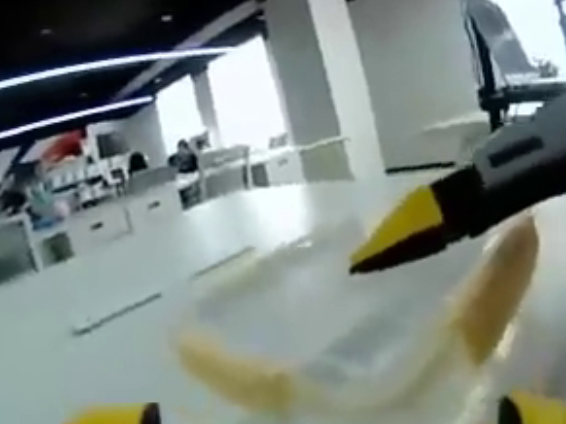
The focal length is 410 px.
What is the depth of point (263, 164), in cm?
317.6
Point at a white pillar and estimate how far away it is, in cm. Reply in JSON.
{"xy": [314, 51], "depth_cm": 448.2}
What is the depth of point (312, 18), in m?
4.358
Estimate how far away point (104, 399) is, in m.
0.269
